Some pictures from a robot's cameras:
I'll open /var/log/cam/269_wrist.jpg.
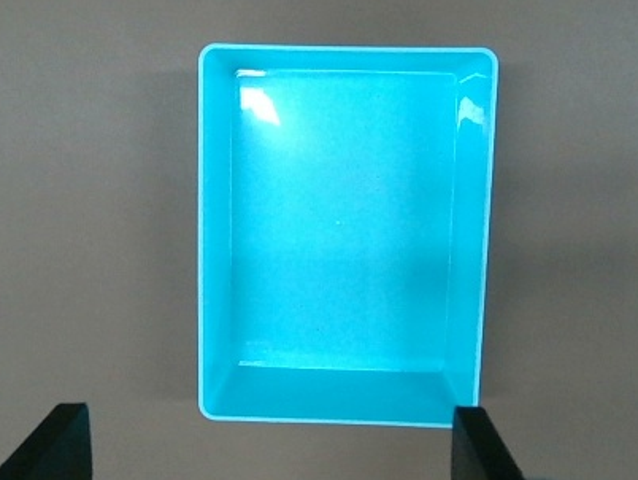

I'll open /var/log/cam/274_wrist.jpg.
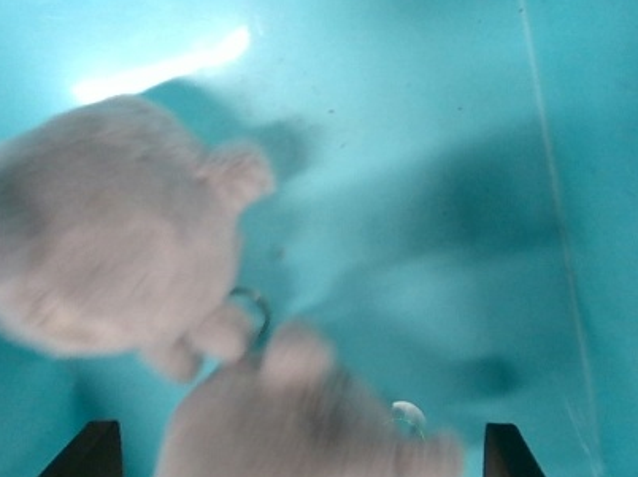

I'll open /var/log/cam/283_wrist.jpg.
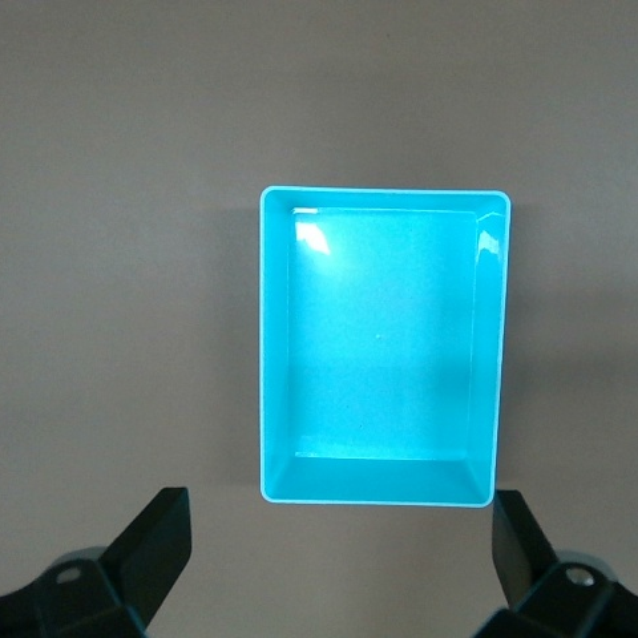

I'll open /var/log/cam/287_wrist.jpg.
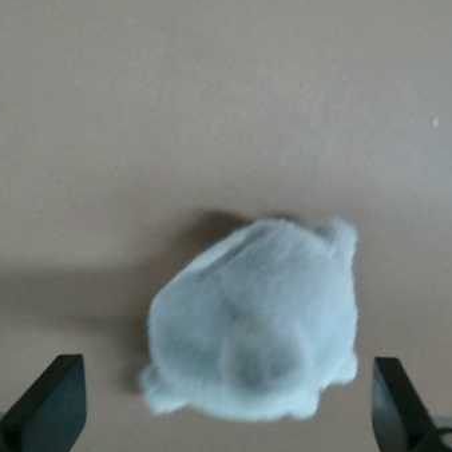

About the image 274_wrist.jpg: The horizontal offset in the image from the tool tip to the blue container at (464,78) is 0.05 m right.
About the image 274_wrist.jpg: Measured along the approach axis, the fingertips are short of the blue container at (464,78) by 0.07 m.
